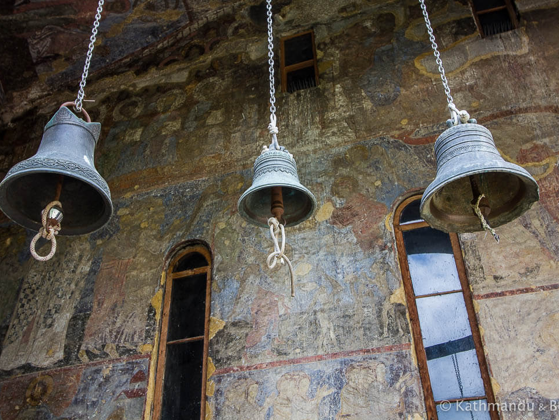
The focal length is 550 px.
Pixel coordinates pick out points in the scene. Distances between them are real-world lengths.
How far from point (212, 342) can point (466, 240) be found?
2158 mm

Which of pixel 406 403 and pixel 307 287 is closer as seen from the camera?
pixel 406 403

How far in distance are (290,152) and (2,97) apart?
407 centimetres

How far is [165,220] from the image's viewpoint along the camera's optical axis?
5.40 metres

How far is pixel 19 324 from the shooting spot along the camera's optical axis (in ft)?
16.8

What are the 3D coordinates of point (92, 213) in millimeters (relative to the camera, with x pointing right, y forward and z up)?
(-1268, 3742, -26)

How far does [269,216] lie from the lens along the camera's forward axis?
375cm

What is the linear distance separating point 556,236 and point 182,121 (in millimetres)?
4005

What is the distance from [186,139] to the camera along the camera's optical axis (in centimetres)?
602

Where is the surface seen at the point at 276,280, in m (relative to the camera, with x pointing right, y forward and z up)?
(-0.03, 4.59, -0.59)

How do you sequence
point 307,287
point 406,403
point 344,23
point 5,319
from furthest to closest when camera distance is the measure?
point 344,23 > point 5,319 > point 307,287 > point 406,403

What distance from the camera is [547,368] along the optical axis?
11.5ft

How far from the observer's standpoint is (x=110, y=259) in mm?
5291

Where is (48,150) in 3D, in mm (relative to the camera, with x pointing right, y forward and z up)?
(-1468, 3516, 376)

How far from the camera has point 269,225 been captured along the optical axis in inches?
135

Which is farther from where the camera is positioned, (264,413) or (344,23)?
(344,23)

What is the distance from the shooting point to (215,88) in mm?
6411

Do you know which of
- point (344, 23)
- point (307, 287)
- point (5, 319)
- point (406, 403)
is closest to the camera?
point (406, 403)

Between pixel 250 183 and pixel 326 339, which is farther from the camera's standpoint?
pixel 250 183

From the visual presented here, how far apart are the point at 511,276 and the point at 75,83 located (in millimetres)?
5636

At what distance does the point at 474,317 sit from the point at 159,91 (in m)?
4.52

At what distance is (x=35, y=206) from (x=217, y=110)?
115 inches

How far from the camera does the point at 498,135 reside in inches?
188
